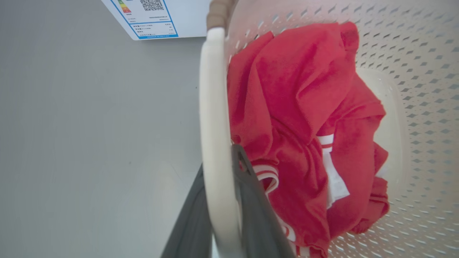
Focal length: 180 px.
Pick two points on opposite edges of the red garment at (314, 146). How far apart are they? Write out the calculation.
Actual size ≈ 17.1 cm
Edge pixels: (278, 35), (343, 232)
Size in pixels = √((343 - 278)² + (232 - 35)²) = 207 px
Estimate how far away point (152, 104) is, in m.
0.223
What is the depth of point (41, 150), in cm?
20.9
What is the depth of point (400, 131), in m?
0.211
